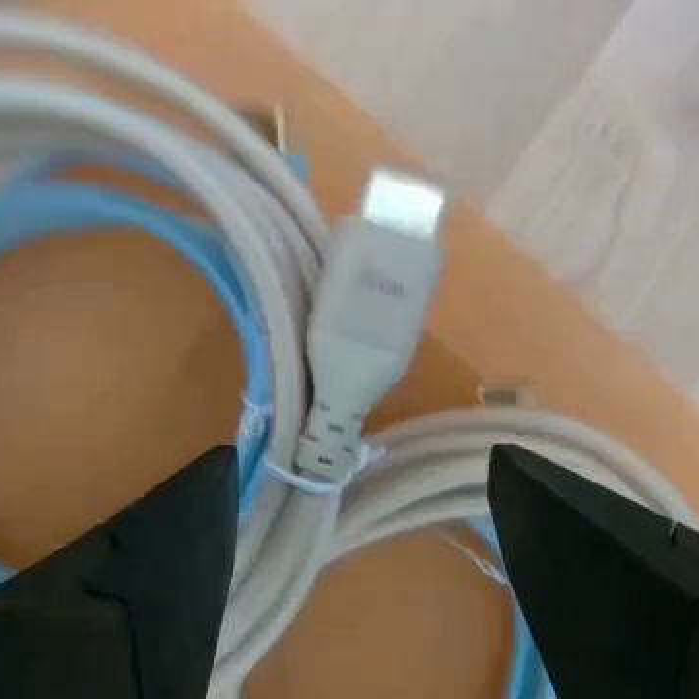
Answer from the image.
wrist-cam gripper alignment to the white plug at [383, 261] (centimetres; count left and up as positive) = (-0.4, 3.3)
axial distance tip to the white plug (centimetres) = 1.3
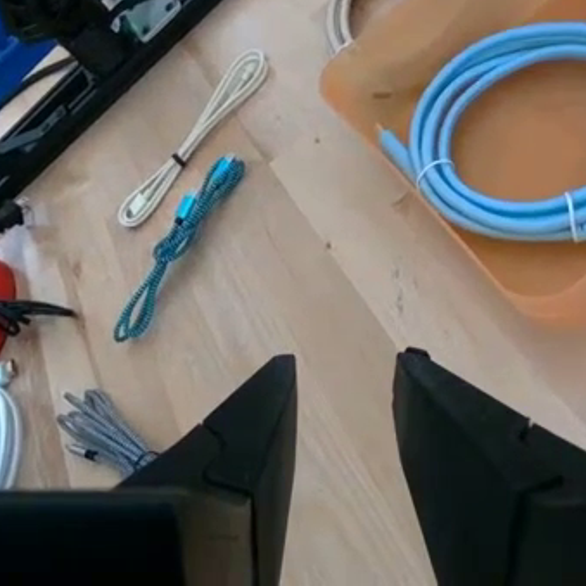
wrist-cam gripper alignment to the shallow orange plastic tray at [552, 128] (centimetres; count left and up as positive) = (-13.2, 2.5)
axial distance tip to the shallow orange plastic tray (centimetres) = 21.4
